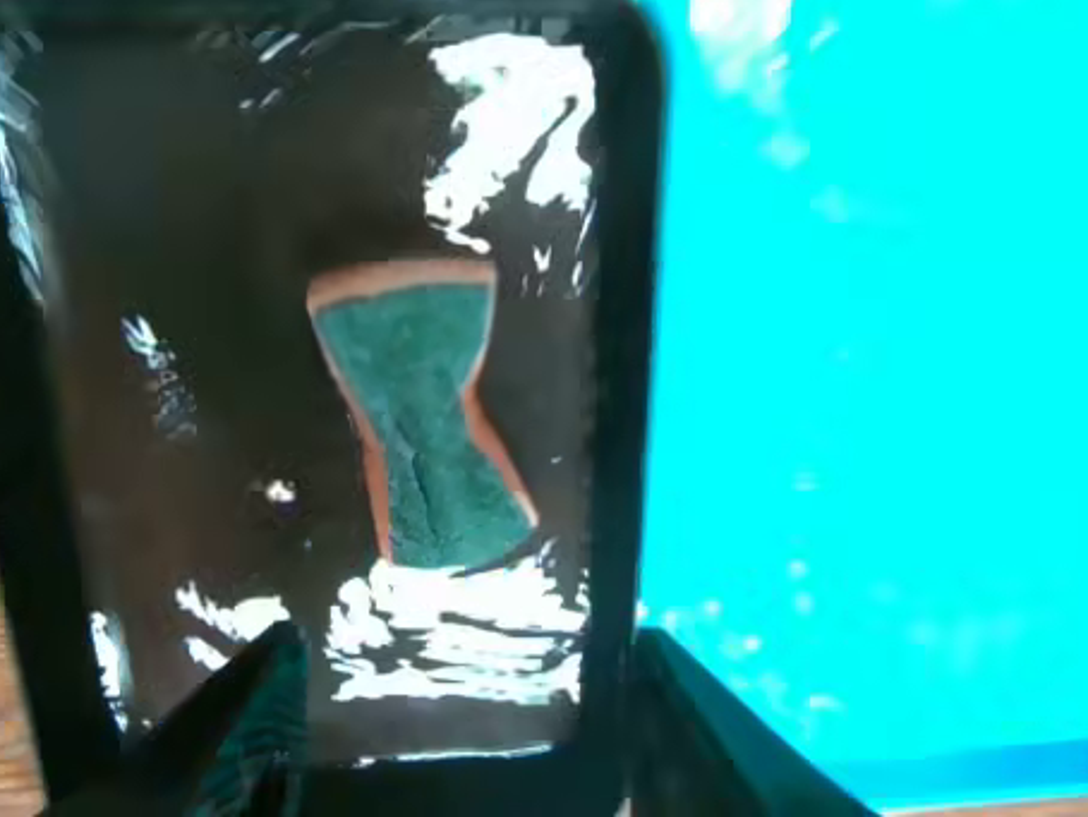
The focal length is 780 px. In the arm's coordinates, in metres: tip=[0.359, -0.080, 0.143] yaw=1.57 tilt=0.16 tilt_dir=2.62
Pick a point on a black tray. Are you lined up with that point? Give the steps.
Black tray: pixel (15, 434)
Going straight down, the gripper lands at: (427, 360)
Offset right in the picture ≈ -0.125 m
Offset up in the picture ≈ -0.027 m
Picture right, in the arm's axes = (cos(yaw), sin(yaw)) = (cos(1.57), sin(1.57)) = (0.001, 1.000)
Picture up, in the arm's axes = (-sin(yaw), cos(yaw)) = (-1.000, 0.001)
Move = offset right × picture right + offset up × picture up = -0.125 × (0.001, 1.000) + (-0.027) × (-1.000, 0.001) = (0.027, -0.125) m
Goal = tip + move = (0.359, -0.080) + (0.027, -0.125) = (0.386, -0.205) m
Distance to move = √(0.027² + (-0.125)²) = 0.128 m
Lined up (within 0.02 m)? 0.128 ≥ 0.02, so no
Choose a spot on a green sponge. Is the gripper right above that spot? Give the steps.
Green sponge: pixel (425, 422)
Going straight down, the gripper lands at: (427, 360)
Offset right in the picture ≈ 0.000 m
Offset up in the picture ≈ -0.019 m
Picture right, in the arm's axes = (cos(yaw), sin(yaw)) = (cos(1.57), sin(1.57)) = (0.001, 1.000)
Picture up, in the arm's axes = (-sin(yaw), cos(yaw)) = (-1.000, 0.001)
Move = offset right × picture right + offset up × picture up = 0.000 × (0.001, 1.000) + (-0.019) × (-1.000, 0.001) = (0.019, 0.000) m
Goal = tip + move = (0.359, -0.080) + (0.019, 0.000) = (0.378, -0.080) m
Distance to move = √(0.019² + 0.000²) = 0.019 m
Lined up (within 0.02 m)? 0.019 < 0.02, so yes
